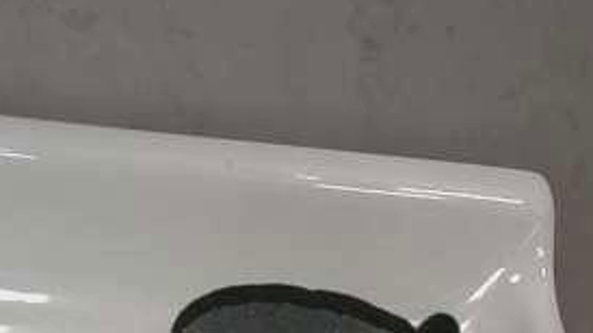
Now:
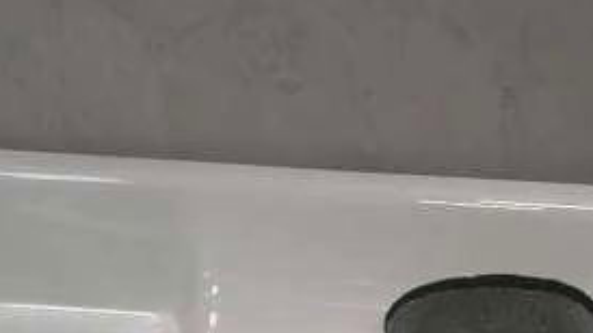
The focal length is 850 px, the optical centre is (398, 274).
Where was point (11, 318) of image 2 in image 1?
out of view
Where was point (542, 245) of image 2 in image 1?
[401, 239]
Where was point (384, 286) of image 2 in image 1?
[202, 282]
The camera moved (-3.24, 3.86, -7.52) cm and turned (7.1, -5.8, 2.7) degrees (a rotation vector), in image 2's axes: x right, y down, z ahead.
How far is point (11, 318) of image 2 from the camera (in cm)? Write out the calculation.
Same point in image 1: out of view, so can't triangulate
Depth ≈ 38.9 cm
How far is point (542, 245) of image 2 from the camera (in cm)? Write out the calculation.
Same point in image 1: (401, 239)
Lens distortion: small
Without the rotation = (401, 239) rotated by (-7.1, 5.8, -2.7) degrees = (488, 343)
Disparity in y = 343 − 245 = 98 px
Pixels from centre = 343 − 274 = 69 px
Depth = (focal length × move down − pixels from centre × move ahead) / disparity = (850 × 3.86 − 69 × (-7.52)) / 98 = (3281 − (-518.88)) / 98 = 3799.88 / 98 = 38.8 cm
